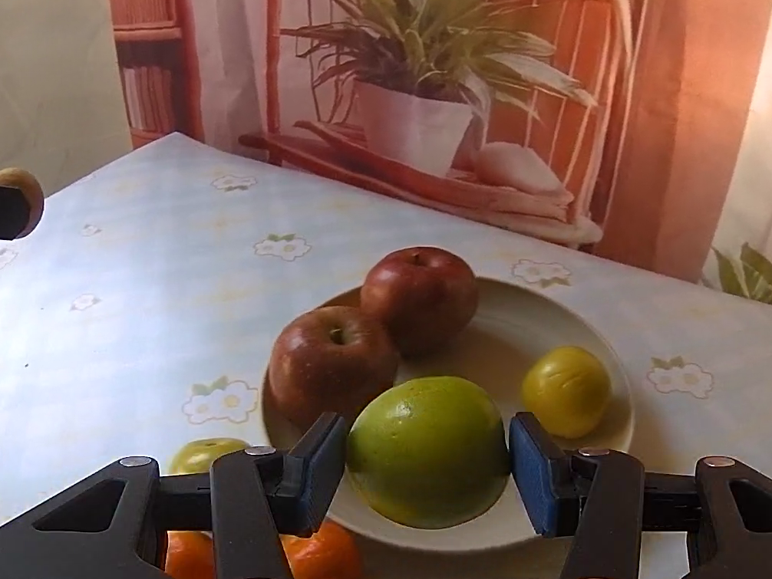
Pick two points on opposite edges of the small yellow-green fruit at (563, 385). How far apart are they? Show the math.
Actual size ≈ 4.7 cm
Edge pixels: (537, 360), (601, 422)
Apparent size = sqrt((601 - 537)^2 + (422 - 360)^2) = 89 px
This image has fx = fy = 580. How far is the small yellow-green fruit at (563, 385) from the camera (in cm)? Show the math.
Depth = focal length * actual size / apparent size = 580 * 4.7 / 89 = 30.6 cm
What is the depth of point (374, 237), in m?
0.468
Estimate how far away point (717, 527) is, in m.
0.068
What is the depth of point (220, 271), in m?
0.420
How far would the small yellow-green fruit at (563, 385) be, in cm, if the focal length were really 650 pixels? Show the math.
Depth = focal length * actual size / apparent size = 650 * 4.7 / 89 = 34.3 cm
